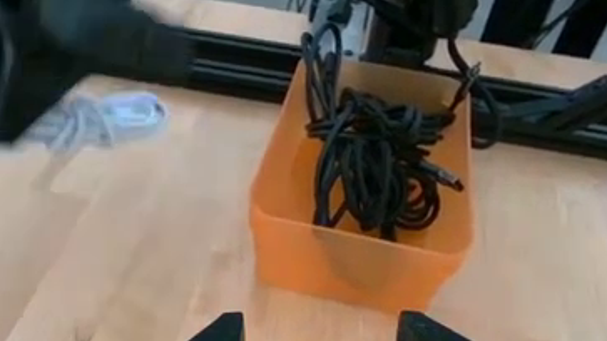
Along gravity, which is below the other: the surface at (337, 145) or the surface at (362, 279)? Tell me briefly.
The surface at (362, 279) is lower.
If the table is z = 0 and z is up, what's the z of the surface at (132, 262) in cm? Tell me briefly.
It's 0.0 centimetres up.
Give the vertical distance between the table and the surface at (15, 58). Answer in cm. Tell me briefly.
It's 13.6 centimetres up.
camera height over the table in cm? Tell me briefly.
It's 27.6 centimetres up.
